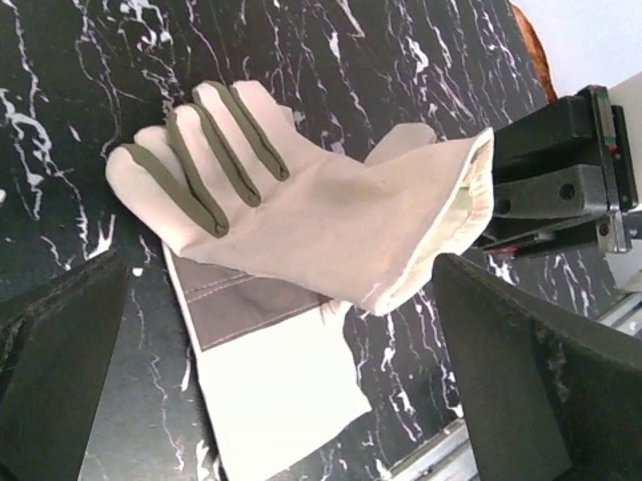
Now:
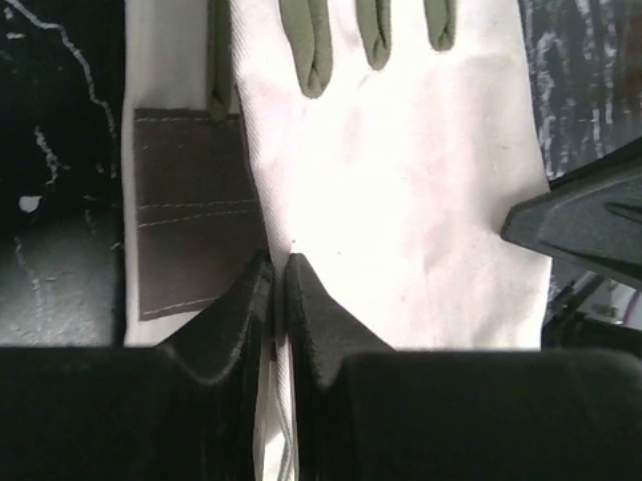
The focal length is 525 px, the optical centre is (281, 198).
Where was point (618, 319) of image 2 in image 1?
hidden
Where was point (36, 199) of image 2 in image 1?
[140, 270]
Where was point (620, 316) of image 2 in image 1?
hidden
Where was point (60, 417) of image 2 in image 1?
on the gripper
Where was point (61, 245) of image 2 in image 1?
[152, 294]
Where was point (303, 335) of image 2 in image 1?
on the gripper
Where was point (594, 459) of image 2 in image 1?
on the gripper
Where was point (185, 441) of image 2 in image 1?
on the gripper
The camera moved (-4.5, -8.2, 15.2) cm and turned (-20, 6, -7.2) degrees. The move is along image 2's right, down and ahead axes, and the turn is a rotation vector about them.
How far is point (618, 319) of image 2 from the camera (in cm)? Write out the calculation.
Match in image 1: hidden, so can't triangulate
Estimated depth: about 51.9 cm
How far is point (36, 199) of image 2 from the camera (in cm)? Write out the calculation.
Match in image 1: (140, 270)
Lens distortion: small
Without the rotation = (140, 270) rotated by (20, -6, 7.2) degrees = (79, 61)
Parallax in y = 61 - 199 = -138 px
Pixels from centre = 61 - 198 = -137 px
Depth = (focal length * move down - pixels from centre * move ahead) / parallax = (525 * (-8.2) - (-137) * 15.2) / (-138) = (-4305 - (-2082.4)) / (-138) = -2222.6 / (-138) = 16.1 cm
